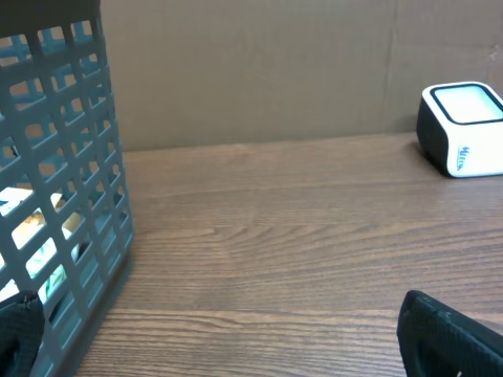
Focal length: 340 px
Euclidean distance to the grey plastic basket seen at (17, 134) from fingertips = 155 mm.
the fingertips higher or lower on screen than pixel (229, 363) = Higher.
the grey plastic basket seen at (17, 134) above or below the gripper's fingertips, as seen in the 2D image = Above.
